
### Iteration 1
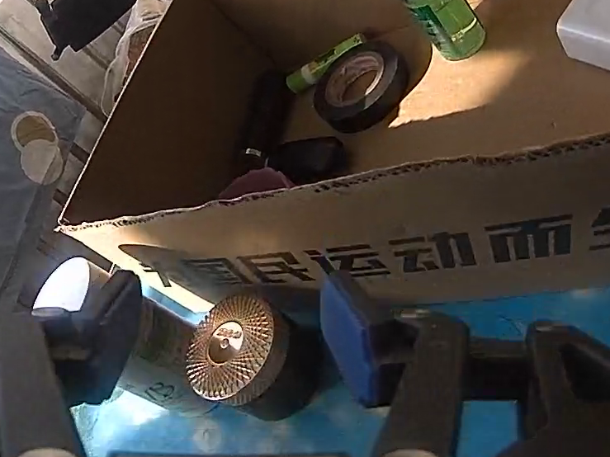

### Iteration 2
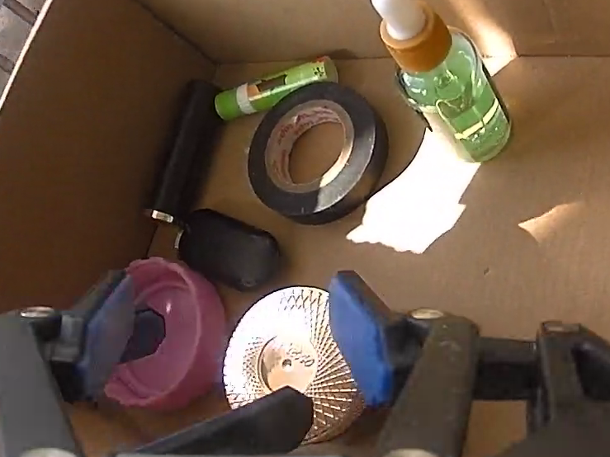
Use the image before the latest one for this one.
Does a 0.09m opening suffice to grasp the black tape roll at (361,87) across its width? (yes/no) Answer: Yes.
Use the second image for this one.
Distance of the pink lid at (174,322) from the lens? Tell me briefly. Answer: I'd say 0.28m.
